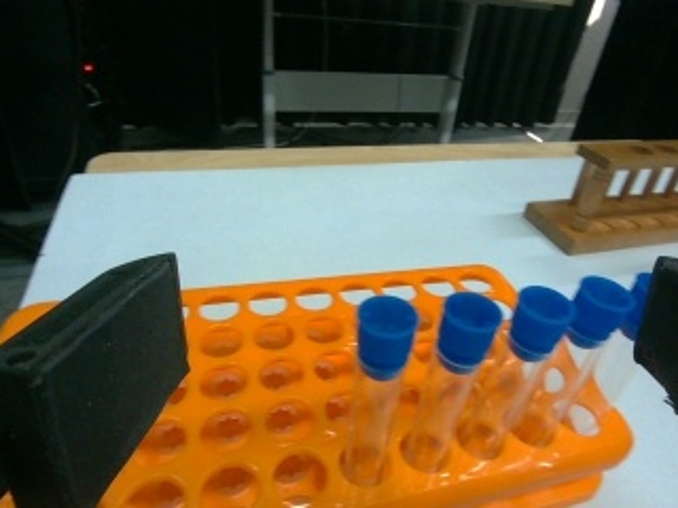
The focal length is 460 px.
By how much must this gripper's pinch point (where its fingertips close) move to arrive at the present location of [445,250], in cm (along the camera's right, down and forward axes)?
(6.9, -1.0, 25.1)

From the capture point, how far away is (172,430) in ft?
0.551

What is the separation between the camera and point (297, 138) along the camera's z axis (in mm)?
2173

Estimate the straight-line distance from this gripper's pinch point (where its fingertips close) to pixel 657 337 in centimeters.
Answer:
5.4

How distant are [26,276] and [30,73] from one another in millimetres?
523

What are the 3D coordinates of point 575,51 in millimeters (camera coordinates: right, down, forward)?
(1314, -1125, 2469)

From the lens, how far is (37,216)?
1373 millimetres

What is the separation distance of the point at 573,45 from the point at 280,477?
2.907 meters

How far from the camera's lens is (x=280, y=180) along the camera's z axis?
0.445 metres

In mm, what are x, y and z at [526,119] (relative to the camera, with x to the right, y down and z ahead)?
(1106, -792, 2643)

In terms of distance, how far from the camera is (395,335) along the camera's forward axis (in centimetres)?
11.2

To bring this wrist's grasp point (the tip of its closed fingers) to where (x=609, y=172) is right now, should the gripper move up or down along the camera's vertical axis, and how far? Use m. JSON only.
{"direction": "up", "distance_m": 0.072}

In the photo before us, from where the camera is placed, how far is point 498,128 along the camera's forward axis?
2.606 metres

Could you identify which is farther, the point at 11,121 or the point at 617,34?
the point at 617,34

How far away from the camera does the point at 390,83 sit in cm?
183.6

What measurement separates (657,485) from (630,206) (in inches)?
11.73

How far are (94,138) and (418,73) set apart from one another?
4.901 feet

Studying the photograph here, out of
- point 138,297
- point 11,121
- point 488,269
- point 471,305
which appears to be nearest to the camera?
point 138,297

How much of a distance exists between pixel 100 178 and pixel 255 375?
12.26 inches

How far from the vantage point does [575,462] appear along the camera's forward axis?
166mm

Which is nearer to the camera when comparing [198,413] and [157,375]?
[157,375]

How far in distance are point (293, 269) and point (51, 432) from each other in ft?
0.886

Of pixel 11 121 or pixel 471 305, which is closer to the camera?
pixel 471 305

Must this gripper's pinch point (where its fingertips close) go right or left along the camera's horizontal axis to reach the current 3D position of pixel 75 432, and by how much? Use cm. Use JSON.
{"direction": "left", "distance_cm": 5.1}

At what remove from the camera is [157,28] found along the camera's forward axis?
1.631 m

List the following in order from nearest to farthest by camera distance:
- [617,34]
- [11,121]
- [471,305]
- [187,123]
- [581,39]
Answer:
[471,305] → [11,121] → [617,34] → [187,123] → [581,39]

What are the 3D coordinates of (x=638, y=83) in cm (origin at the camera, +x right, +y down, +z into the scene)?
(89.2, -50.8, 130.8)
